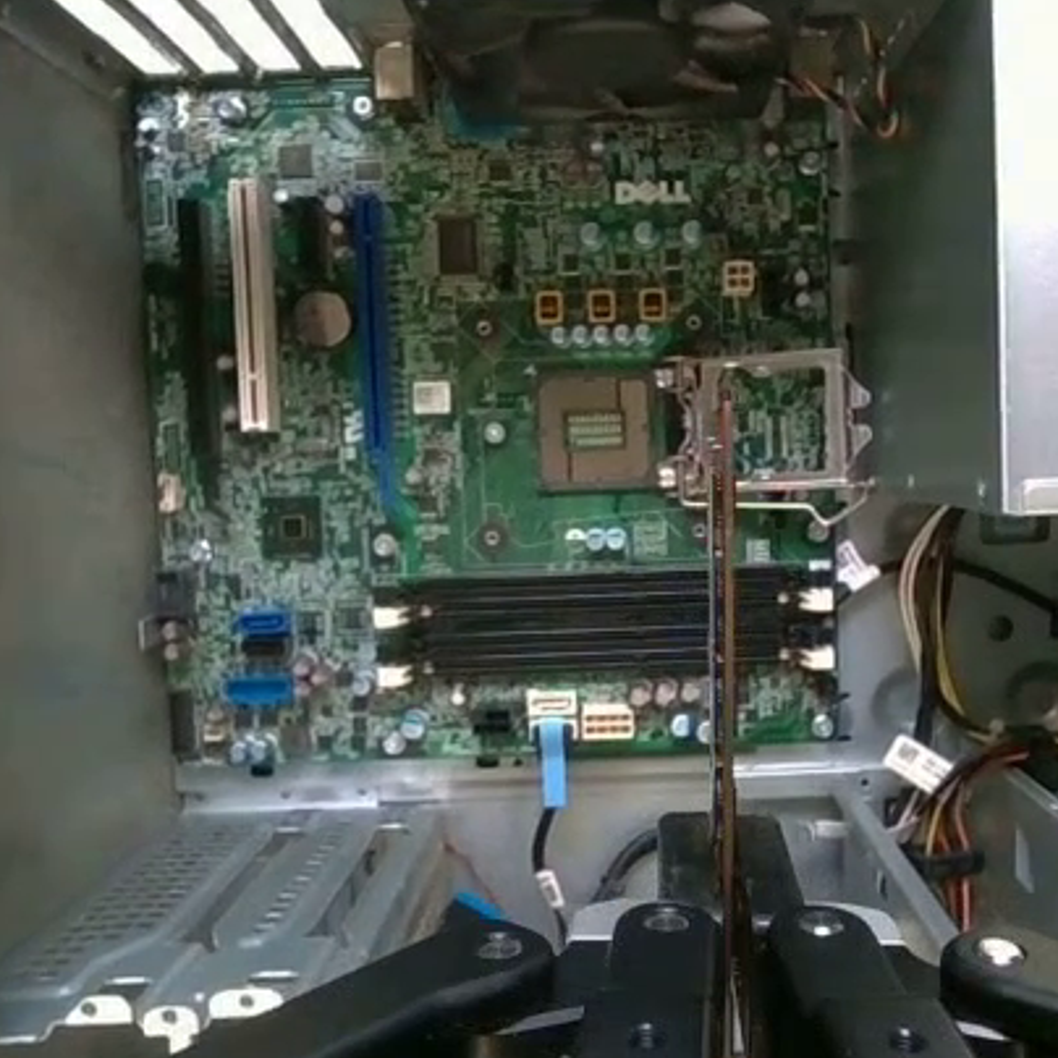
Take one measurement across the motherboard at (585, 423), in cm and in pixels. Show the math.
Physical span ≈ 24.8 cm
Opposite edges: (156, 428), (855, 420)
Apparent span = √((855 − 156)² + (428 − 420)²) = 699 px
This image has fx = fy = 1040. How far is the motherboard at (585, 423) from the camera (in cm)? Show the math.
Depth = focal length × physical span / apparent span = 1040 × 24.8 / 699 = 36.9 cm
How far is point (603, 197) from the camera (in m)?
0.37
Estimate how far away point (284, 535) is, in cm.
37.5
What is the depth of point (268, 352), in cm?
35.9
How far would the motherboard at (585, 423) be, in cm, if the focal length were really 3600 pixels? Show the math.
Depth = focal length × physical span / apparent span = 3600 × 24.8 / 699 = 127.7 cm
